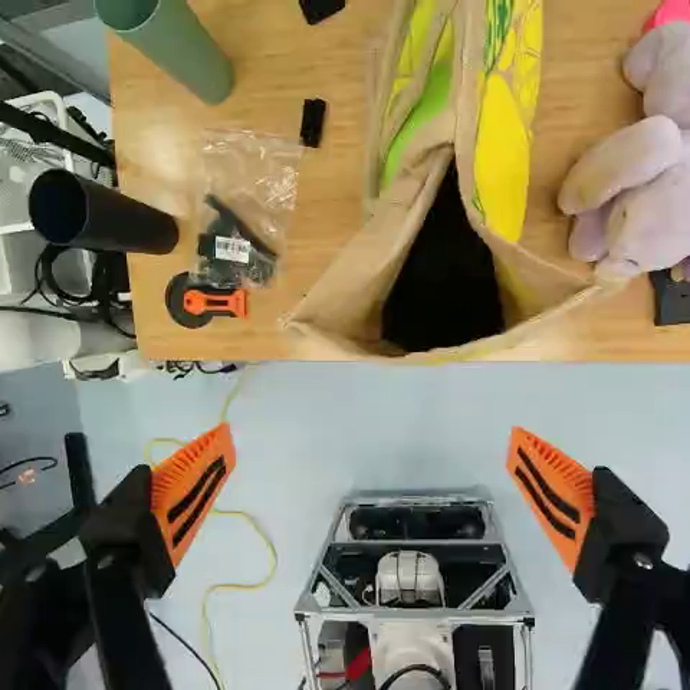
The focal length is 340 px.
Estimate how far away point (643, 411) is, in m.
1.133
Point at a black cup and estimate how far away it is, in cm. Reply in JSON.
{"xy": [74, 209], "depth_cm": 43.9}
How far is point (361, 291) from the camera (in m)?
0.244
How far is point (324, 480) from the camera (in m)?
1.315
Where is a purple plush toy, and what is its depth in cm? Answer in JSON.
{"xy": [670, 193], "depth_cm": 30.5}
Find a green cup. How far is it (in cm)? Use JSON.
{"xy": [163, 28], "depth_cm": 35.6}
